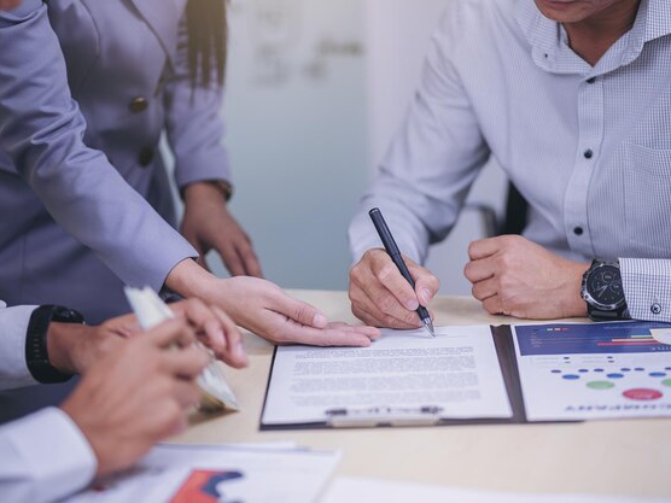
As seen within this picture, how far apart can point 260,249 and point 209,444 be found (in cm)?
218

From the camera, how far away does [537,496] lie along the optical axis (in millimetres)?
842

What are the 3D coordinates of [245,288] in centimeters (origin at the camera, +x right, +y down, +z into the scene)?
(-12, 5, 125)

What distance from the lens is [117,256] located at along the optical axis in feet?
4.30

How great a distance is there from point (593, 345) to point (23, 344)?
72cm

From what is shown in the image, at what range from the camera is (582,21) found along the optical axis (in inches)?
60.4

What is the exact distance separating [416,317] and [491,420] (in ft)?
0.95

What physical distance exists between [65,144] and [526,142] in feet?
2.62

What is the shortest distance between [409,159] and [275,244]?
4.69ft

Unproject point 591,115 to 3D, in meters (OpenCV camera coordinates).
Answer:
(0.43, -0.23, 1.54)

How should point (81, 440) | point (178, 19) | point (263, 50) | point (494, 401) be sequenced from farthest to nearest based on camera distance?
point (263, 50) > point (178, 19) > point (494, 401) > point (81, 440)

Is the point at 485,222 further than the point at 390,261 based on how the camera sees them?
Yes

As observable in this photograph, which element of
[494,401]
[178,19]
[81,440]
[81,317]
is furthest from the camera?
[178,19]

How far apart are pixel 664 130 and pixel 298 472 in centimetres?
93

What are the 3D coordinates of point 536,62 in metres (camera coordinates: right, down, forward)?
(0.35, -0.33, 1.59)

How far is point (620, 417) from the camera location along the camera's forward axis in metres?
0.97

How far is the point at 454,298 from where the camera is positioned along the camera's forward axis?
143cm

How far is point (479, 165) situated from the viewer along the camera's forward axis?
1.81 meters

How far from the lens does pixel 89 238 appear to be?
1.33 metres

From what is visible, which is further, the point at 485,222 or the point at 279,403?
the point at 485,222

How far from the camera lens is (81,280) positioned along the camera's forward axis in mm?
1616

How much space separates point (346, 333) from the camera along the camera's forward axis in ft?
3.92
